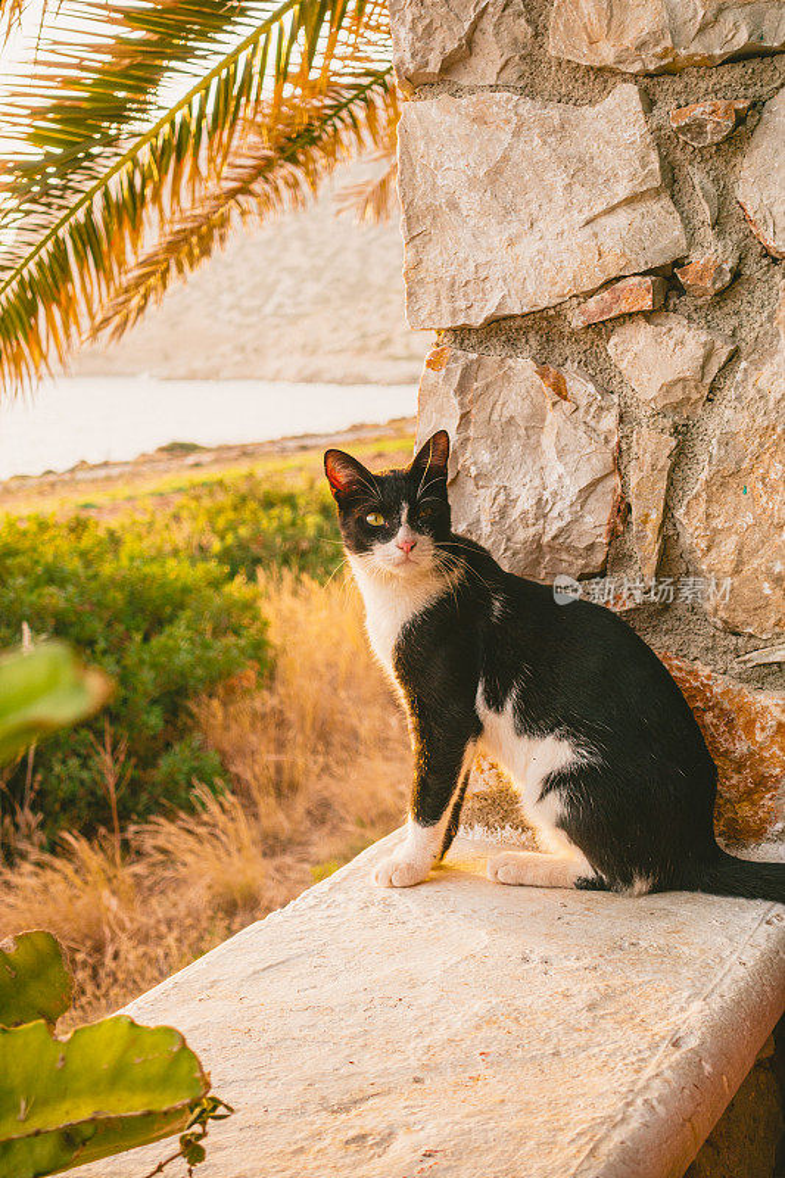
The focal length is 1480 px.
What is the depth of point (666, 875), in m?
1.314
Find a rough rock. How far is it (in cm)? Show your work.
Pixel: (744, 504)
Edges: (738, 630), (753, 357)
Apparent size = √((753 - 738)² + (630 - 357)²) = 273 px
Real size ≈ 24.4 cm
Depth = focal length × real size / apparent size = 1480 × 24.4 / 273 = 132.3 cm
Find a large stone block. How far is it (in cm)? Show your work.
Pixel: (526, 203)
Edges: (402, 227), (662, 177)
Apparent size = √((662 - 402)² + (227 - 177)²) = 265 px
Real size ≈ 24.1 cm
Depth = focal length × real size / apparent size = 1480 × 24.1 / 265 = 134.6 cm
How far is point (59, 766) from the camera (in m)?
2.198
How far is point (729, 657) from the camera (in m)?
1.361
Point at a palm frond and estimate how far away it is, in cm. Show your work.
Pixel: (259, 184)
Edges: (94, 329), (389, 75)
Apparent size = √((389 - 94)² + (329 - 75)²) = 389 px
Real size ≈ 63.5 cm
Depth = focal length × real size / apparent size = 1480 × 63.5 / 389 = 241.6 cm
